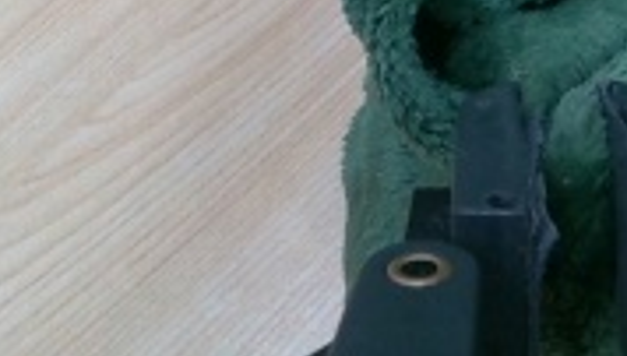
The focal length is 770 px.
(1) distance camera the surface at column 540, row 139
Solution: around 3.6 inches
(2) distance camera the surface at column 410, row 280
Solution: around 2.7 inches
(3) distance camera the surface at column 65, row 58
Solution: around 9.3 inches
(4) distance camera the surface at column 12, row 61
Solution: around 9.5 inches
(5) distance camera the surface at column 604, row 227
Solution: around 3.4 inches
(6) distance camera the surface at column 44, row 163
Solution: around 8.8 inches
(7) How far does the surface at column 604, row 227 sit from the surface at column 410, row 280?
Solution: around 1.2 inches
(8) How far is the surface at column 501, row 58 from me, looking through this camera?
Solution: around 3.9 inches
